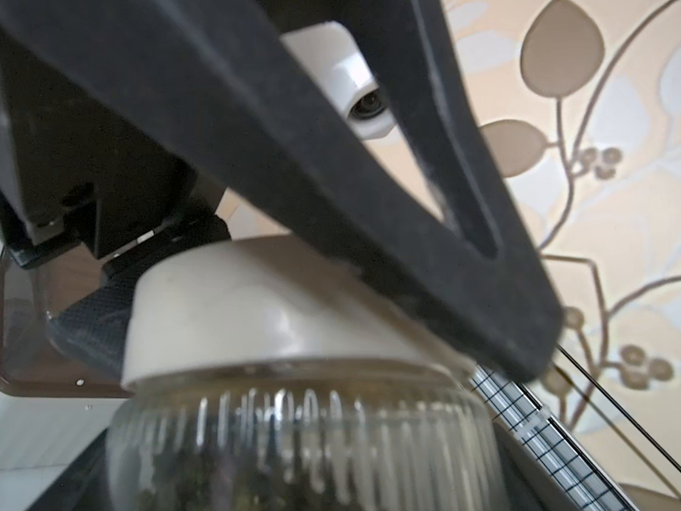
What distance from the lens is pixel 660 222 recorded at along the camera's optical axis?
37.9cm

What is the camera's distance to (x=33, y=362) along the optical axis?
13.95 inches

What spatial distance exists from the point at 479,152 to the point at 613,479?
1.297ft

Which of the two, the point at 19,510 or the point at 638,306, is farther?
the point at 19,510

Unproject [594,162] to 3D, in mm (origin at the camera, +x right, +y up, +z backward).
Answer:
(231, 82, -405)

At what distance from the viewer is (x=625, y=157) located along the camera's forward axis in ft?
1.29

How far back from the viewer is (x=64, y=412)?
1.287ft

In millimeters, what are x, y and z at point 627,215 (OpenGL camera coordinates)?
(246, 35, -389)

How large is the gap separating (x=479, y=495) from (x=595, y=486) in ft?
1.15

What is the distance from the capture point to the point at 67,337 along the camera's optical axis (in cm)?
13.5

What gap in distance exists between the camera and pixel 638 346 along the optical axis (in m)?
0.38

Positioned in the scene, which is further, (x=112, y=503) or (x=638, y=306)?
(x=638, y=306)

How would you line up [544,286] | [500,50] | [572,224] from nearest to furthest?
[544,286]
[572,224]
[500,50]

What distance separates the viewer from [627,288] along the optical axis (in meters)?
0.38

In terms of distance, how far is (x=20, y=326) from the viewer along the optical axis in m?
0.35

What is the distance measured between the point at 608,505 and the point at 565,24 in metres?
0.40

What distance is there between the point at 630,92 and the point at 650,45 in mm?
43

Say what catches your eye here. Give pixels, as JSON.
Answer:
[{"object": "ribbed glass jar", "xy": [298, 463]}, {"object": "beige lid", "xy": [254, 306]}]
